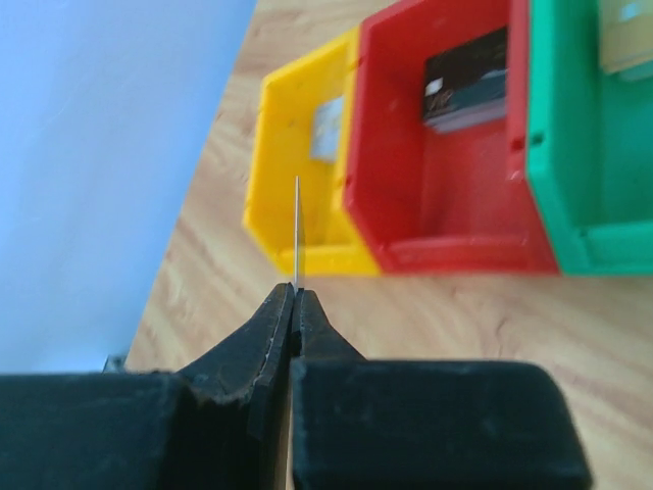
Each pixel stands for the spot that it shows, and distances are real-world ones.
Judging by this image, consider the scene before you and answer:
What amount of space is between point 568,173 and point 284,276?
0.294 meters

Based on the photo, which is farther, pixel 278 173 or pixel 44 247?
pixel 44 247

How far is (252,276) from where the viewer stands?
1.614 ft

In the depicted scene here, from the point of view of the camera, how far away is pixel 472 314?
0.979ft

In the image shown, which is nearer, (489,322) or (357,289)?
(489,322)

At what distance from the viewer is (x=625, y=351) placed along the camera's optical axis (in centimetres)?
23.4

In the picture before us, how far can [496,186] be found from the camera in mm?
298

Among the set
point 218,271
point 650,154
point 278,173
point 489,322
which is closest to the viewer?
point 650,154

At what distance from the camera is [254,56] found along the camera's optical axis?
1.929 ft

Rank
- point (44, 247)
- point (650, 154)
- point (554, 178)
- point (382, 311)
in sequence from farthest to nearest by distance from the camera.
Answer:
point (44, 247) → point (382, 311) → point (650, 154) → point (554, 178)

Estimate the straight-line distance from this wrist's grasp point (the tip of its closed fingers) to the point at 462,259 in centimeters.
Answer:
15.3

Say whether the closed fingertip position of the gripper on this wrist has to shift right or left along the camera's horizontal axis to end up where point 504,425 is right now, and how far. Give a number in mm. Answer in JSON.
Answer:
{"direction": "right", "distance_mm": 23}

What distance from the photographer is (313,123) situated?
0.425 meters

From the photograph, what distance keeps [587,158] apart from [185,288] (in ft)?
1.669

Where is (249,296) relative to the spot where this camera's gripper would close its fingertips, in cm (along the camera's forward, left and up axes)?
(34.0, 7.6, -4.1)

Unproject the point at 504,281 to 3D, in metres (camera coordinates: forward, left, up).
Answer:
(0.287, -0.115, -0.023)

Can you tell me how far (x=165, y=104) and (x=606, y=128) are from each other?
0.579 metres

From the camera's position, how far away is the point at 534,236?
22.9 centimetres

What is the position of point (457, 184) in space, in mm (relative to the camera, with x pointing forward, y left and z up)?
(320, -95, 44)

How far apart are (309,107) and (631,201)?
0.277 meters

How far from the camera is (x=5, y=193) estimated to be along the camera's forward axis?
22.47 inches

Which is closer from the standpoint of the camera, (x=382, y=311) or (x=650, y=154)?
(x=650, y=154)

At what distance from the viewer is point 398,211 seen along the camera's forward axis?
31.9 centimetres

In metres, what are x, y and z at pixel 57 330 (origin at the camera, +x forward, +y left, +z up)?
(0.683, 0.430, -0.136)

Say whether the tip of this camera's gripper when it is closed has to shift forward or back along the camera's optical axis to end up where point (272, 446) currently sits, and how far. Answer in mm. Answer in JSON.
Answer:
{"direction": "back", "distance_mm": 75}

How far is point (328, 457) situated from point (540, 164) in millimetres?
205

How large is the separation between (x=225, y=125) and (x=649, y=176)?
503mm
